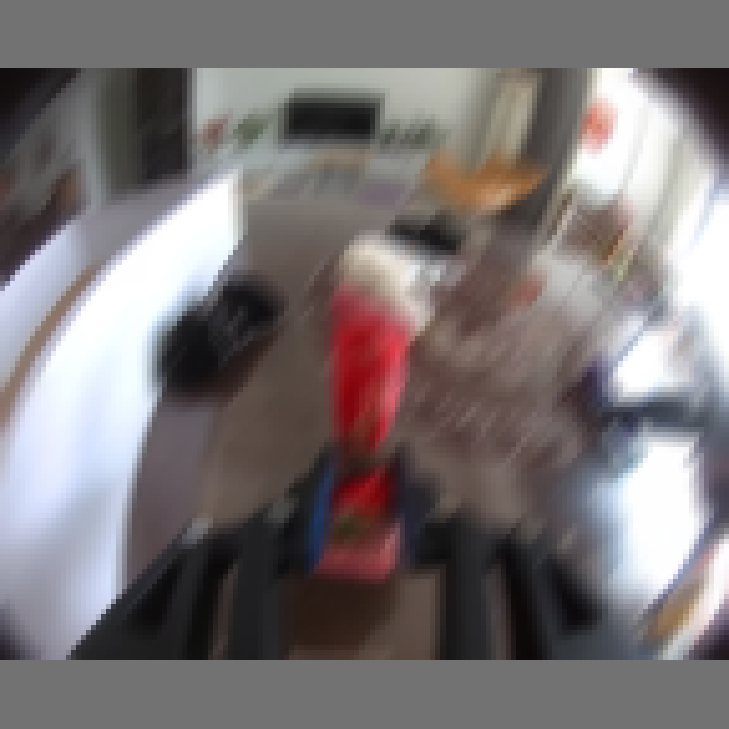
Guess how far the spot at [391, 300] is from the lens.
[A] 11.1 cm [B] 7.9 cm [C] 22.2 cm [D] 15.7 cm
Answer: C
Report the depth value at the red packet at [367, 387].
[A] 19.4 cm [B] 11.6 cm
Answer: B
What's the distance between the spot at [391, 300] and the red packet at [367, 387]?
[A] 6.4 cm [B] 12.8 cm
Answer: B
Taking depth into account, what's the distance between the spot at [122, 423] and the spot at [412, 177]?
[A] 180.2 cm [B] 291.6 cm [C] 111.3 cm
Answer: B
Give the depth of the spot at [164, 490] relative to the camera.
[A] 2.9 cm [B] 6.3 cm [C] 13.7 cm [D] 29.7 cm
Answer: C
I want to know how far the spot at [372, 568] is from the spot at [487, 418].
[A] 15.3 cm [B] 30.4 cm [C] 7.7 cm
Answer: A
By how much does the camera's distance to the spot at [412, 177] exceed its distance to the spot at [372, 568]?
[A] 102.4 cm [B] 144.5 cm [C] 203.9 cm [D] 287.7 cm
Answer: C
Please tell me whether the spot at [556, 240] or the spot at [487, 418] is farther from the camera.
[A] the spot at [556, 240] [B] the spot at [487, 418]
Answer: A
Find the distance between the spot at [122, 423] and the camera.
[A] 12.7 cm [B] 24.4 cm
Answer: A
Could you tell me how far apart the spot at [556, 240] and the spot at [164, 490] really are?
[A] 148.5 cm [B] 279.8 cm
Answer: B
